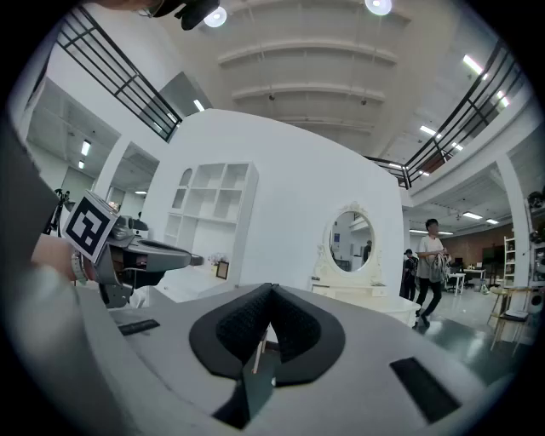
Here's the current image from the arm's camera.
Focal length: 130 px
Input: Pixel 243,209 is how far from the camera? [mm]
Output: 1180 mm.
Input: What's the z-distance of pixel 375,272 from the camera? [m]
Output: 0.953 m.
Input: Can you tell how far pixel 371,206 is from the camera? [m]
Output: 1.150 m.
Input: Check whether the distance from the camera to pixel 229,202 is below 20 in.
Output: No.
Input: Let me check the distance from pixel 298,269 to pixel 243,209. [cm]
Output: 75.9 cm.
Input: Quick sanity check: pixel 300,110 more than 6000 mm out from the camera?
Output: No.
